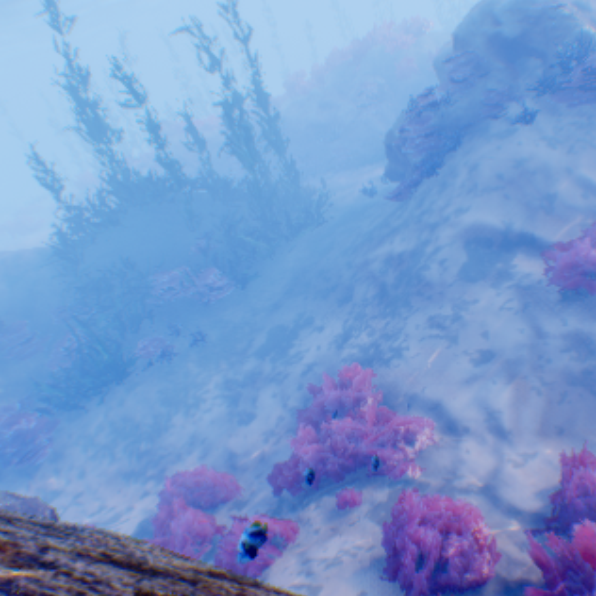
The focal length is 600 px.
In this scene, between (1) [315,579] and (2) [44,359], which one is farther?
(2) [44,359]

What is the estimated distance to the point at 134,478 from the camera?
13.4 metres

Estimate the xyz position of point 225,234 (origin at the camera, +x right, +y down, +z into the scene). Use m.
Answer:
(-2.09, -1.90, 18.72)

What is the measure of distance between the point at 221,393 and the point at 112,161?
30.5 ft

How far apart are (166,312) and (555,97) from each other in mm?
11592

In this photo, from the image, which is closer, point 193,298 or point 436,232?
point 436,232

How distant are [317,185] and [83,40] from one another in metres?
67.8

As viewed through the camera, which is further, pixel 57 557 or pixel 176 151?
pixel 176 151

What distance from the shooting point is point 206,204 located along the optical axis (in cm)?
1999

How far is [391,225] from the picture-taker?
1405 cm

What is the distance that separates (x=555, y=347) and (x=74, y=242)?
15.6 m

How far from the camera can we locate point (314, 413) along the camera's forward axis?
33.3 ft

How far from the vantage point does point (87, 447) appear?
1469 centimetres

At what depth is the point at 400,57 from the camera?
25.6 meters

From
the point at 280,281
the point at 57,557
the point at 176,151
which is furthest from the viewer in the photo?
the point at 176,151

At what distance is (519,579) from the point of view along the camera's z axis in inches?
217

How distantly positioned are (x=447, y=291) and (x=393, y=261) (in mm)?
2231

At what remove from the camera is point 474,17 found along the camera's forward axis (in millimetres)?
14082

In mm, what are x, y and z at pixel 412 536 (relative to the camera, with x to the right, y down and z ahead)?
(1119, 2298, 5669)

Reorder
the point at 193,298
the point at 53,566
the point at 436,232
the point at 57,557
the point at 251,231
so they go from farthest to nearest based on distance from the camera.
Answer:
the point at 251,231, the point at 193,298, the point at 436,232, the point at 57,557, the point at 53,566

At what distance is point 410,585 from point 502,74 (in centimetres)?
1180

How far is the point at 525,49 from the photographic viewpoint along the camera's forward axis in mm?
13414

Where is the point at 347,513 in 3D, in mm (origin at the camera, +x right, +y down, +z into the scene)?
(651, 2682, 7400)
